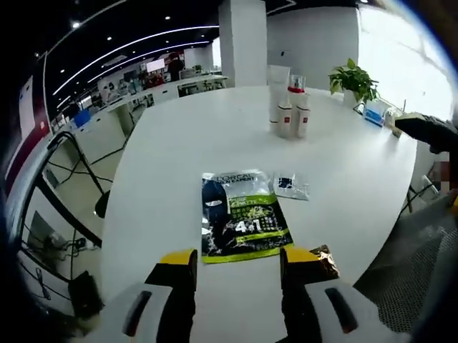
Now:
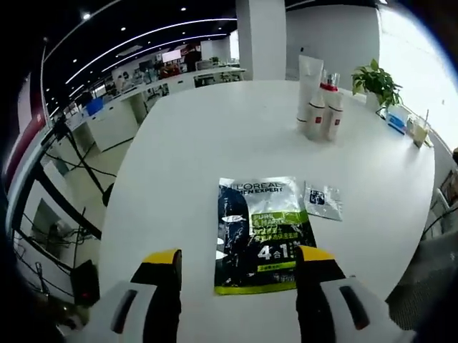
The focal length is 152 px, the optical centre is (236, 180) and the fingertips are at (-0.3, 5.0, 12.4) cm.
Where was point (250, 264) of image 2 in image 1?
[230, 237]
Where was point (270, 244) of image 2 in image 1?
[245, 220]
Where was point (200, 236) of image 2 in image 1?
[187, 223]
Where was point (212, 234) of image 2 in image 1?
[198, 217]
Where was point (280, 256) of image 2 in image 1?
[254, 228]
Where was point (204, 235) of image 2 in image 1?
[190, 220]
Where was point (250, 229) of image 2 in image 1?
[228, 209]
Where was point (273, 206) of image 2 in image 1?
[247, 191]
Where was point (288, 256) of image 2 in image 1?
[260, 228]
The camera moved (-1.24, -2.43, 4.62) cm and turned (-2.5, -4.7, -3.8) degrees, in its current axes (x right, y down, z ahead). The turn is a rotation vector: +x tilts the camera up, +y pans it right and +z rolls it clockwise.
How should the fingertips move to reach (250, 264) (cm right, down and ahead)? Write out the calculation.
Same point in image 1: (230, 237)
Lens distortion: too large to triangulate
Depth by eye ≈ 14.1 cm
Right of the camera ≈ 1.5 cm
Down from the camera ≈ 8.8 cm
From the fingertips = (right, down, depth) − fingertips = (1.5, 8.8, 14.1) − (-0.3, 5.0, 12.4) = (1.8, 3.8, 1.7) cm
If I closed now, would that point be between the fingertips? no
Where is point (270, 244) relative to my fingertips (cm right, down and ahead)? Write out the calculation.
Same point in image 1: (245, 220)
Lens distortion: too large to triangulate
Depth by eye ≈ 15.4 cm
Right of the camera ≈ 3.8 cm
Down from the camera ≈ 7.1 cm
From the fingertips = (right, down, depth) − fingertips = (3.8, 7.1, 15.4) − (-0.3, 5.0, 12.4) = (4.1, 2.1, 3.0) cm
If I closed now, would that point be between the fingertips? no
